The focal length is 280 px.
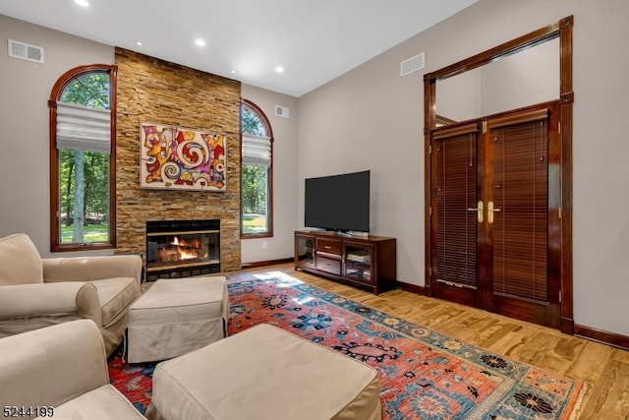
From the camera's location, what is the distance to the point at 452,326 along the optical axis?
2562 mm

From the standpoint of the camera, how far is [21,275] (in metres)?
1.83

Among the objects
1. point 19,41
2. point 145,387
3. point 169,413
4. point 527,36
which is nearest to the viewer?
point 169,413

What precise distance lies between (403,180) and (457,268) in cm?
124

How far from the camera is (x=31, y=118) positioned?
10.9 feet

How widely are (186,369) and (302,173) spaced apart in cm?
452

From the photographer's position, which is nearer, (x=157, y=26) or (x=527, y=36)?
(x=527, y=36)

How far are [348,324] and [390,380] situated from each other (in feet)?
2.78

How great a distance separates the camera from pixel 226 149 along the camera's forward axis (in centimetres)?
466

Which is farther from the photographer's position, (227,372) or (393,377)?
(393,377)

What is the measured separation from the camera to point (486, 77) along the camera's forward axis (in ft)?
10.9

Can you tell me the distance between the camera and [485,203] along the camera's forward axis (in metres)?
2.92

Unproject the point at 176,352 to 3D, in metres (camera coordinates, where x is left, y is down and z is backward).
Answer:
(0.95, 0.98, -1.94)

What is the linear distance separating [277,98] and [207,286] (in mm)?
4029

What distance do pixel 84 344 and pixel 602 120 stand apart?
3578mm

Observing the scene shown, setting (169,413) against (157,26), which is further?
(157,26)

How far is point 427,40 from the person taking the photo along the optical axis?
11.2ft

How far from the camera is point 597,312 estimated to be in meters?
2.24

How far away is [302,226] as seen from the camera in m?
5.44

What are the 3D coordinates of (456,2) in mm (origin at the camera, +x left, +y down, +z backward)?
(-1472, -2149, -2926)

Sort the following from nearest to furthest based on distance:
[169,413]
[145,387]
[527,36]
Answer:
[169,413], [145,387], [527,36]

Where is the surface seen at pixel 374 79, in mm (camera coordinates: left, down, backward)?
(-865, -1872, -4043)

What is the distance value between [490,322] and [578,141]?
1728 mm
